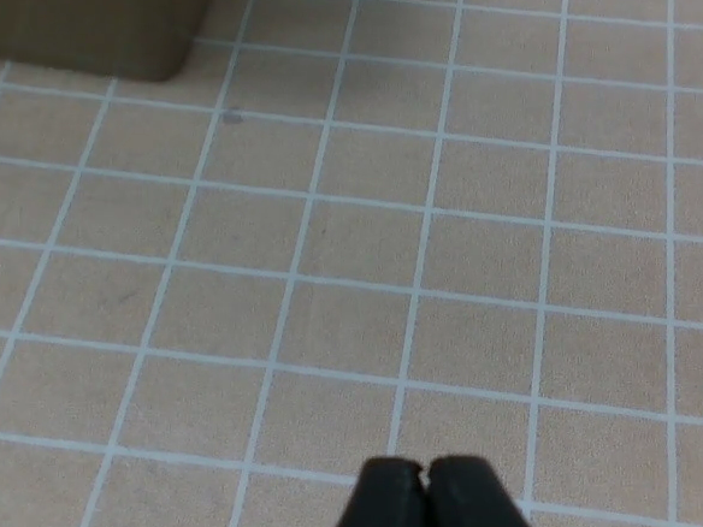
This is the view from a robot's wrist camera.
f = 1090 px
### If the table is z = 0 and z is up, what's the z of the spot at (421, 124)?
0 millimetres

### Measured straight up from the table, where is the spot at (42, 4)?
53 millimetres

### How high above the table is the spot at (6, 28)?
31 millimetres

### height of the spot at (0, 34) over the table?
24 millimetres

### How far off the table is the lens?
351 millimetres

